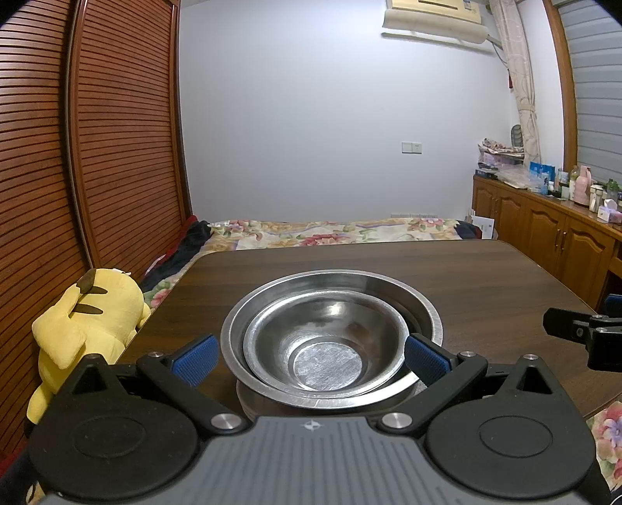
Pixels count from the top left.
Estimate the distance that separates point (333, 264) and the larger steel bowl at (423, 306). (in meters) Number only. 0.277
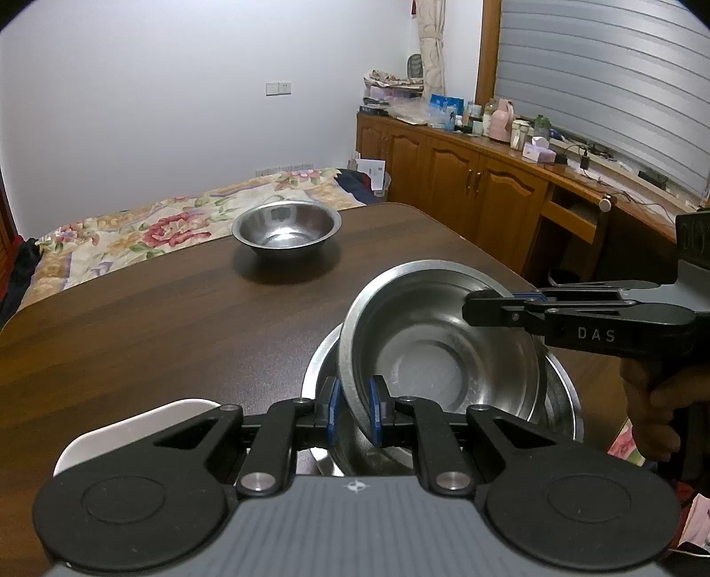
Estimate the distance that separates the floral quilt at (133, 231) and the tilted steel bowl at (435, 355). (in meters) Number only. 1.244
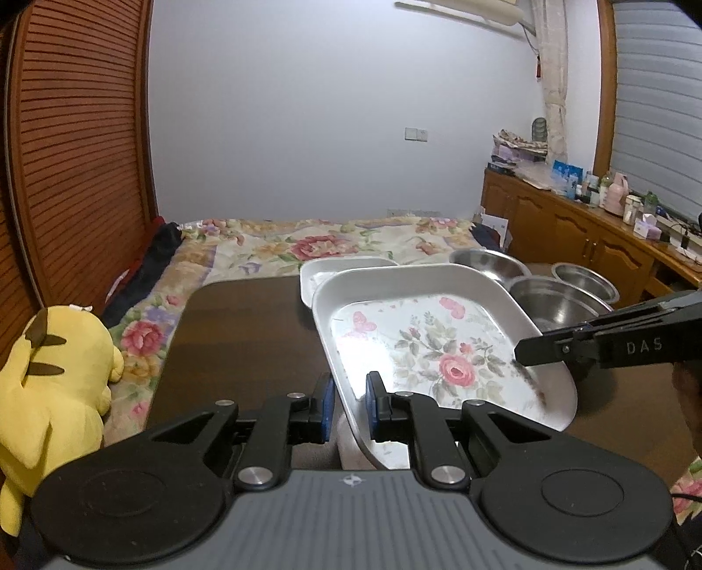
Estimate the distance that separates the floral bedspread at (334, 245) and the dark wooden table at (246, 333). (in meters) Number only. 0.955
